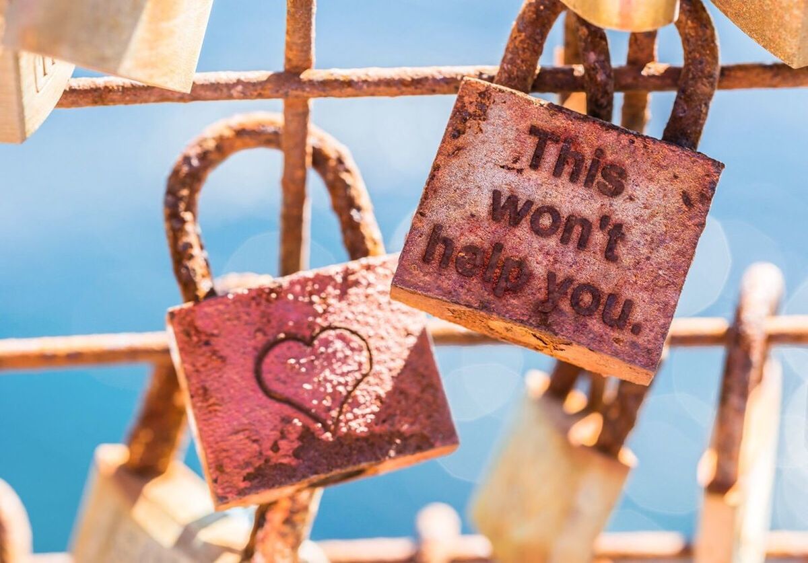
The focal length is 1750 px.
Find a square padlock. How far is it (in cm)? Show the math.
Pixel: (557, 231)
Edges: (425, 185), (685, 274)
Span in pixels = sqrt((685 - 425)^2 + (274 - 185)^2) = 275 px
Physical span ≈ 3.7 cm
Distance from the camera = focal length * physical span / span in pixels = 1750 * 3.7 / 275 = 23.5 cm
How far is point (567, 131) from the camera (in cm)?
23.9
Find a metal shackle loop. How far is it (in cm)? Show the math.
Pixel: (242, 140)
Edges: (164, 206), (361, 177)
Span in pixels = sqrt((361 - 164)^2 + (206 - 177)^2) = 199 px
Physical span ≈ 3.2 cm
Distance from the camera = focal length * physical span / span in pixels = 1750 * 3.2 / 199 = 28.1 cm
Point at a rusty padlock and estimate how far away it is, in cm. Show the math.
Pixel: (298, 350)
Edges: (201, 137), (353, 476)
Span in pixels = sqrt((353 - 201)^2 + (476 - 137)^2) = 372 px
Physical span ≈ 5.7 cm
Distance from the camera = focal length * physical span / span in pixels = 1750 * 5.7 / 372 = 26.8 cm
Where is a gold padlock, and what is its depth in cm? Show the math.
Pixel: (557, 472)
Edges: (512, 562), (621, 381)
Span in pixels = sqrt((621 - 512)^2 + (562 - 381)^2) = 211 px
Physical span ≈ 4.0 cm
Distance from the camera = focal length * physical span / span in pixels = 1750 * 4.0 / 211 = 33.2 cm
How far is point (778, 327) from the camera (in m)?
0.318
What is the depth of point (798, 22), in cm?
22.7
